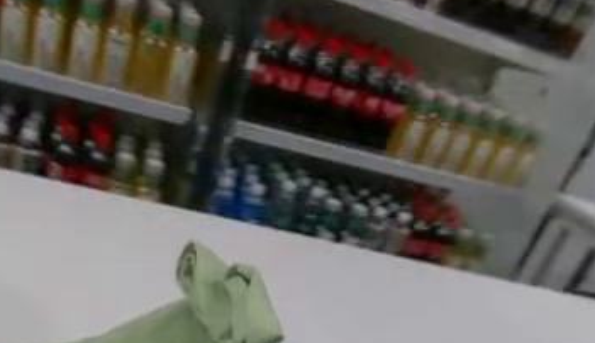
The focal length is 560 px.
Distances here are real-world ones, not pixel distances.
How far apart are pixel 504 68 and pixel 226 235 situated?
5.047 feet

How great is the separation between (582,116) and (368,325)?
1.290m

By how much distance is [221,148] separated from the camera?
49.30 inches

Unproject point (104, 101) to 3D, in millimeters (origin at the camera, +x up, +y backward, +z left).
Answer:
(156, -1211, 429)

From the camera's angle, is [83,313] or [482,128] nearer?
[83,313]

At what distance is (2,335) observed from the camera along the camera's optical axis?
32.9cm

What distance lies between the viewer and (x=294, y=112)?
1410mm

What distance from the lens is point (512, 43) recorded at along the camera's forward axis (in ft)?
4.904

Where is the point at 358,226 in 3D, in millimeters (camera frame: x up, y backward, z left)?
(-151, -1540, -159)

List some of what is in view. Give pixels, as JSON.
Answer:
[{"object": "shirt", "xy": [227, 299]}]

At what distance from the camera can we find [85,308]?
15.18 inches

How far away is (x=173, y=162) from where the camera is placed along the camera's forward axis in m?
1.345

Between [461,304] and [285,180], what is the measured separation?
2.895ft

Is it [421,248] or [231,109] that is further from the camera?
[421,248]

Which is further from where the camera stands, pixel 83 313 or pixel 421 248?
pixel 421 248

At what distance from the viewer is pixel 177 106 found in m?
1.271

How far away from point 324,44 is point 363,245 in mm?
546

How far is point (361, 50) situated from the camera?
1410 millimetres
